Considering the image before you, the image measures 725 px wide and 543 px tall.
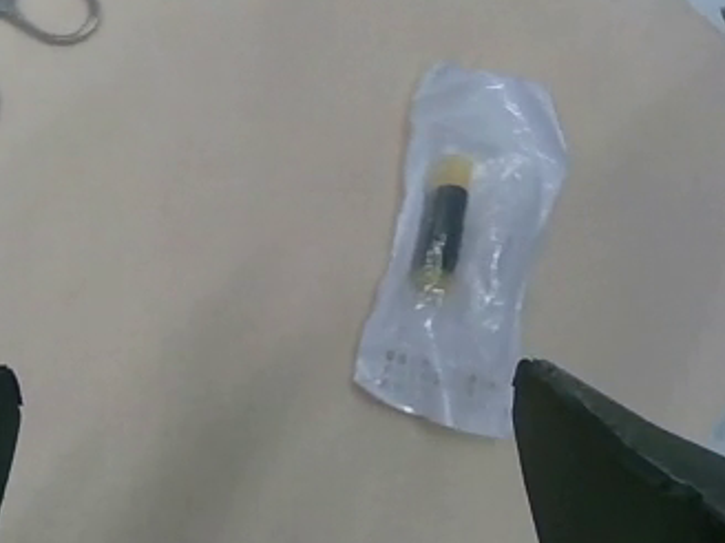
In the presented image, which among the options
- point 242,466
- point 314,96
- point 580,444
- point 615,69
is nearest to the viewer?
point 580,444

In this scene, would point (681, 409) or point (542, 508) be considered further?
point (681, 409)

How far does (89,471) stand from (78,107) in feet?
0.34

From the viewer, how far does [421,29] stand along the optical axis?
0.910ft

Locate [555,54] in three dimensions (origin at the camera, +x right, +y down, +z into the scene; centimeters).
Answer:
(6.4, -7.3, 28.8)

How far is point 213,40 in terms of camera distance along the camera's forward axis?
25.8 cm

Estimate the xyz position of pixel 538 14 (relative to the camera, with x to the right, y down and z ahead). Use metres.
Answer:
(0.059, -0.087, 0.290)

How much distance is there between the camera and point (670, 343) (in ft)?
0.90

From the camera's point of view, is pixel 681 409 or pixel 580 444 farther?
pixel 681 409

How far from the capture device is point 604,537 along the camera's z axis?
0.11m

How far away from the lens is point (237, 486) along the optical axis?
230 mm

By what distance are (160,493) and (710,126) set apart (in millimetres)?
214

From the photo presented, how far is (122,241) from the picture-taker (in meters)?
0.24

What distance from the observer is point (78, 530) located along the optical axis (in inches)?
8.53

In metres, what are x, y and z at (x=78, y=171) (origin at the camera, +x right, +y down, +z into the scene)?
(-0.080, -0.028, 0.239)

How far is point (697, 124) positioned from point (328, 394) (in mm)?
158

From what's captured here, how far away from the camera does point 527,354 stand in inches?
10.25

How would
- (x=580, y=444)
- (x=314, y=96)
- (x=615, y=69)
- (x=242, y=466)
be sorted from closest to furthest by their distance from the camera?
(x=580, y=444) < (x=242, y=466) < (x=314, y=96) < (x=615, y=69)

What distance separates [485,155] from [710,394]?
10.1 cm

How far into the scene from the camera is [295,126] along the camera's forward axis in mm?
258

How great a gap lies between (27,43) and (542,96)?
16.1cm

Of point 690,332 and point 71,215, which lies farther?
point 690,332

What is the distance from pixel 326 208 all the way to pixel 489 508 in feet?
0.32
